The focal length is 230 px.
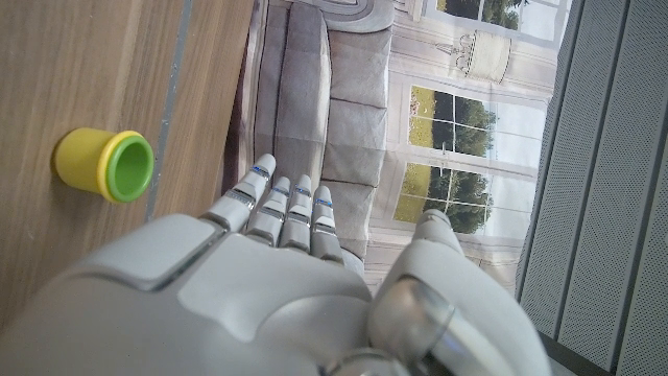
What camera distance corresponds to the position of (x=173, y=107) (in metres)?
0.295

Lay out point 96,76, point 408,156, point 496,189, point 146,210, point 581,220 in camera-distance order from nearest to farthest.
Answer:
point 96,76 < point 146,210 < point 408,156 < point 496,189 < point 581,220

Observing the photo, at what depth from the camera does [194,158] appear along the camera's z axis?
0.383m

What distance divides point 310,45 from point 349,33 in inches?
3.92

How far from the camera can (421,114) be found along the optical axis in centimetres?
59.0

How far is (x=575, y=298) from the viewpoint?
1060 millimetres

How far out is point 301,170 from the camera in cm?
55.5

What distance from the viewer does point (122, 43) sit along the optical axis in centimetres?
20.0

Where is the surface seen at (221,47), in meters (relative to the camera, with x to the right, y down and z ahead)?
(-0.200, -0.239, 0.403)

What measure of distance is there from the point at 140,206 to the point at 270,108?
1.099 feet

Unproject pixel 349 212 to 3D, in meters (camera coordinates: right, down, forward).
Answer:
(0.032, 0.040, 0.607)

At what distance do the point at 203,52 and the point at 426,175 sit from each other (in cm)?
50.6

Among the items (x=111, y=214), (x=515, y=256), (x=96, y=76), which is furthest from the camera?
(x=515, y=256)

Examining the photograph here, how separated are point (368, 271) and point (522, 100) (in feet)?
1.982

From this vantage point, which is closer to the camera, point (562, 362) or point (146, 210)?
point (146, 210)

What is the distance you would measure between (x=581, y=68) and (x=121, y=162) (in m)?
1.807

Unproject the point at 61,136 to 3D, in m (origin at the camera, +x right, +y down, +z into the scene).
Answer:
(-0.198, -0.040, 0.166)

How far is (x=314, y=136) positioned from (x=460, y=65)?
17.12 inches

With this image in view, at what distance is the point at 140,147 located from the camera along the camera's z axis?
0.640 feet

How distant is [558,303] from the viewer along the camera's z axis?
3.666 feet

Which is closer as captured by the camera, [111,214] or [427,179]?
[111,214]

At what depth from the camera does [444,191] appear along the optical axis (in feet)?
1.939

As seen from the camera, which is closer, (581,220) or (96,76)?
(96,76)
